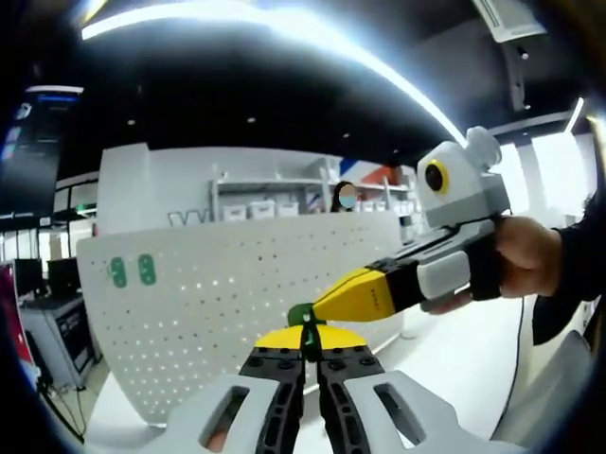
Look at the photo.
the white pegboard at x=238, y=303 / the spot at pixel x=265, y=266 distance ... 7.4 cm
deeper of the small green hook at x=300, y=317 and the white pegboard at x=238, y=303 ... the white pegboard
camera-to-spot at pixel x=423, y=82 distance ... 189.1 cm
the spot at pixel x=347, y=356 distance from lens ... 7.1 cm
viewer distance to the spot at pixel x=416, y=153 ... 408.8 cm
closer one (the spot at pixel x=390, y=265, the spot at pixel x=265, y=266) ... the spot at pixel x=390, y=265
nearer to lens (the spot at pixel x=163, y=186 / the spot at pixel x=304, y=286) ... the spot at pixel x=304, y=286
